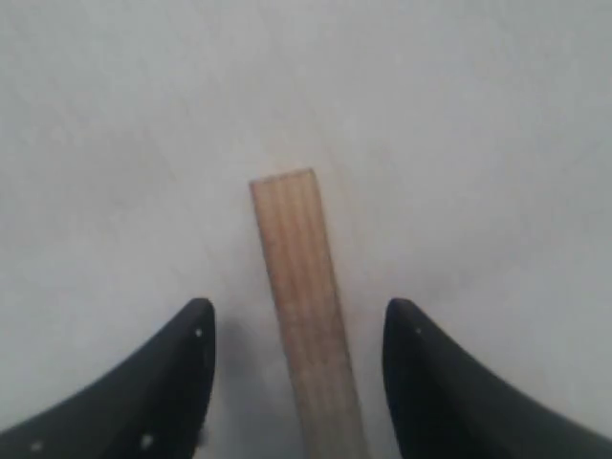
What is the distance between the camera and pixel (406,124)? 128 mm
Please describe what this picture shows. A narrow brown strip with a squared-off end lies on a pale surface, with two dark gripper fingers visible at the bottom of the view.
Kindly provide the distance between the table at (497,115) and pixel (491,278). 47 mm
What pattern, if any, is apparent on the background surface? Mostly plain, with faint mottling
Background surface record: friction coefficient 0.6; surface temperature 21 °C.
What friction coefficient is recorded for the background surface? The recorded friction coefficient is 0.6.
